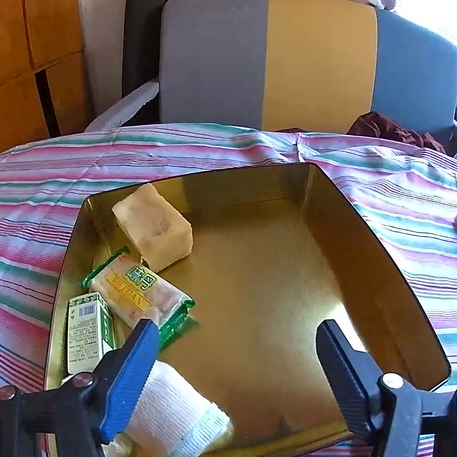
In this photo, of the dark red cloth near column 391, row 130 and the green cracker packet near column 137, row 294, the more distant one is the dark red cloth.
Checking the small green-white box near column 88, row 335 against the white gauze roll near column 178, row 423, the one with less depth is the white gauze roll.
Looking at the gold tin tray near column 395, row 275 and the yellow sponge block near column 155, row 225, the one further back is the yellow sponge block.
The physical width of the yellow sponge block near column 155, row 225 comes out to 0.054 m.
